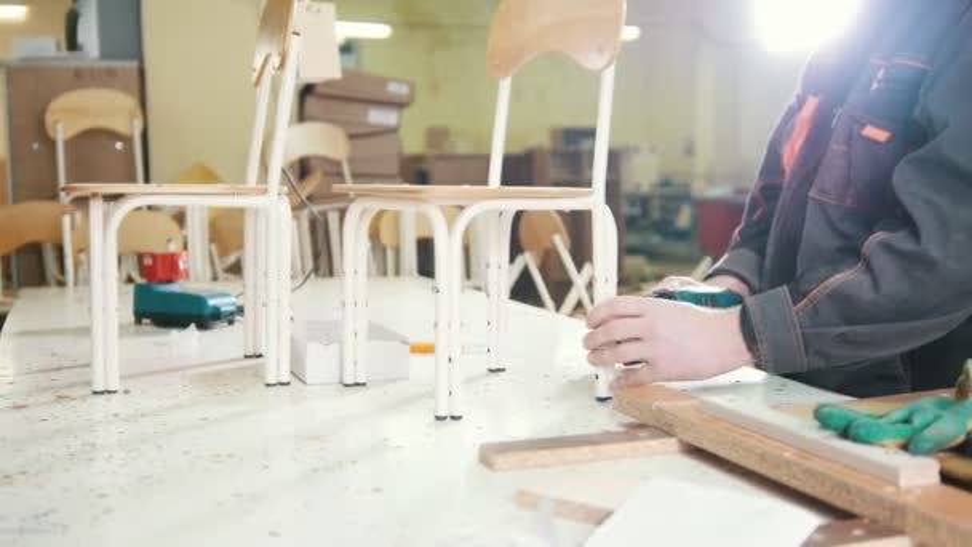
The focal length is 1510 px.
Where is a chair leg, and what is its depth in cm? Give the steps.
Pixel: (442, 311)
Edge pixels: (440, 208), (443, 419)
Size in pixels = √((443 - 440)² + (419 - 208)²) = 211 px
Actual size ≈ 23.4 cm
Distance from the camera = focal length · actual size / size in pixels = 1510 · 23.4 / 211 = 167.5 cm
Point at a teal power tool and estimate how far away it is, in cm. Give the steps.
Pixel: (178, 298)
Edge pixels: (139, 272), (234, 322)
Size in pixels = √((234 - 139)² + (322 - 272)²) = 107 px
Actual size ≈ 17.2 cm
Distance from the camera = focal length · actual size / size in pixels = 1510 · 17.2 / 107 = 242.7 cm
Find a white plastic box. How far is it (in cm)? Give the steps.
Pixel: (328, 352)
Edge pixels: (291, 349), (408, 357)
Size in pixels = √((408 - 291)² + (357 - 349)²) = 117 px
Actual size ≈ 14.9 cm
Distance from the camera = focal length · actual size / size in pixels = 1510 · 14.9 / 117 = 192.3 cm
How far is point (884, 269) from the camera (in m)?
1.611
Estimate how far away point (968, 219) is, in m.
1.581
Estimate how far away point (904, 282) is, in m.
1.607
